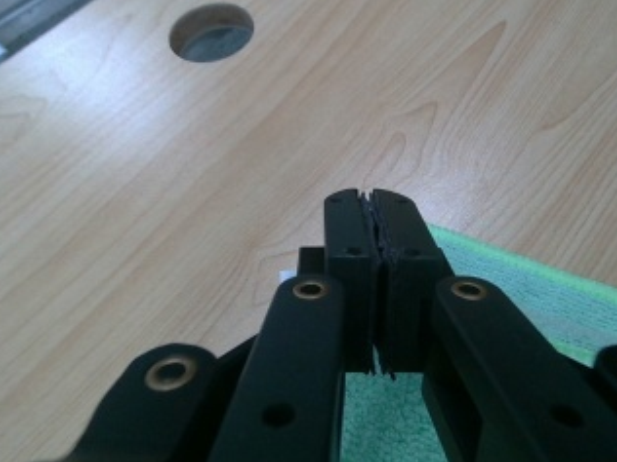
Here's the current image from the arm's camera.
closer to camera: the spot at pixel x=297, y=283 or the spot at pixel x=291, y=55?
The spot at pixel x=297, y=283.
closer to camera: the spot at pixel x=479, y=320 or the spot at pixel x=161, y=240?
The spot at pixel x=479, y=320.
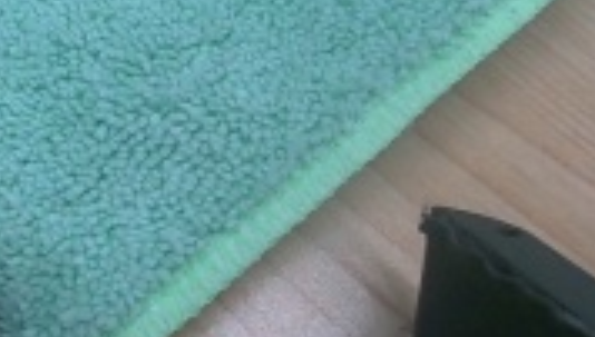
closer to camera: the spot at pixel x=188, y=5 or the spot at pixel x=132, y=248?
The spot at pixel x=132, y=248.
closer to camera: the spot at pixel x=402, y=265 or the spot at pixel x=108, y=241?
The spot at pixel x=108, y=241.
